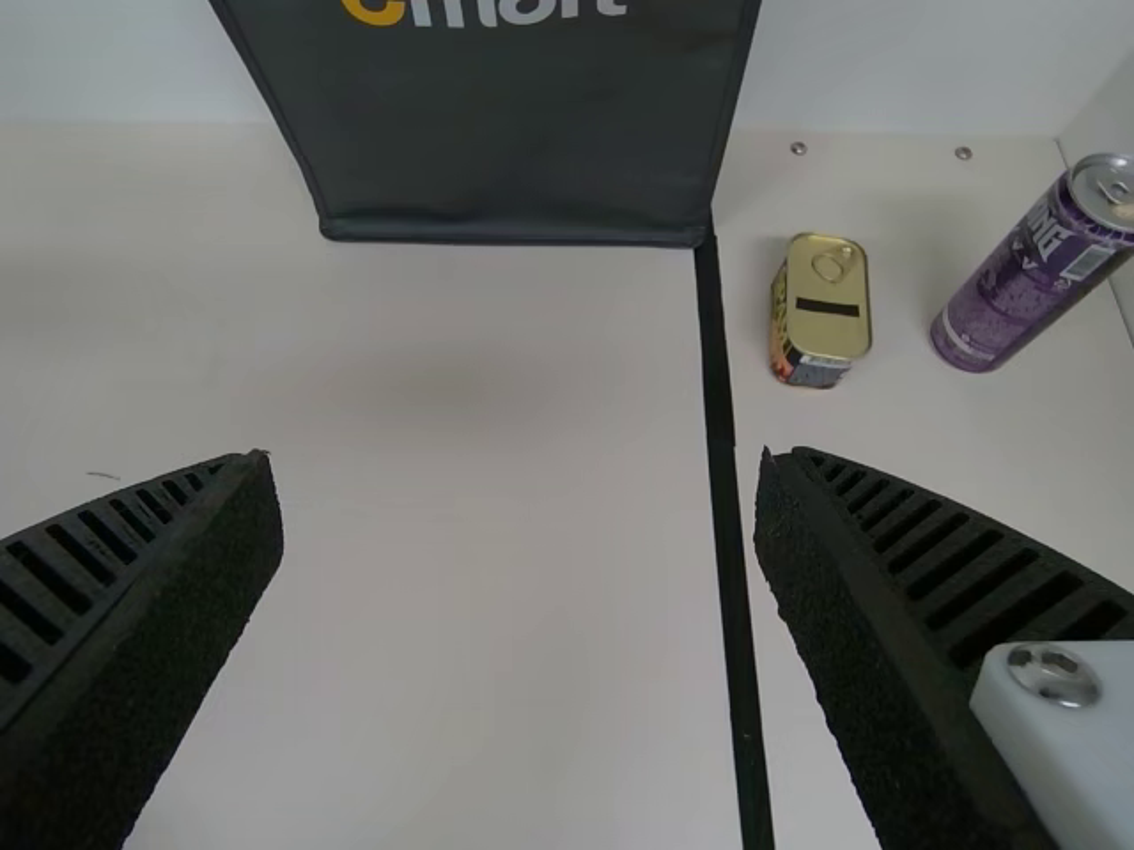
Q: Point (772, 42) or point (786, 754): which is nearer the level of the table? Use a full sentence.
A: Of point (772, 42) and point (786, 754), point (786, 754) is lower.
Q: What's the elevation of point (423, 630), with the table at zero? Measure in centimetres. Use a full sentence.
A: Point (423, 630) is 0.0 cm above the table.
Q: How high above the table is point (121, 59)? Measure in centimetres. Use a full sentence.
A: Relative to the table, the height of point (121, 59) is 5.8 cm.
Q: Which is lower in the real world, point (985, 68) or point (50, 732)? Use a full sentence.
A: Of point (985, 68) and point (50, 732), point (985, 68) is lower.
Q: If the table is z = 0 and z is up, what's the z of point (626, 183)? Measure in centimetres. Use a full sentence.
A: Point (626, 183) is 5.9 cm above the table.
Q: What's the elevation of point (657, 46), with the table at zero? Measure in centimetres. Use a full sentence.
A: Relative to the table, the height of point (657, 46) is 16.8 cm.
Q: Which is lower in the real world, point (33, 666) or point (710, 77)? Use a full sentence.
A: The one that's lower is point (710, 77).
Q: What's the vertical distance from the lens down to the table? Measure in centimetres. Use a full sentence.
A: The lens's height over the table is 43.1 cm.
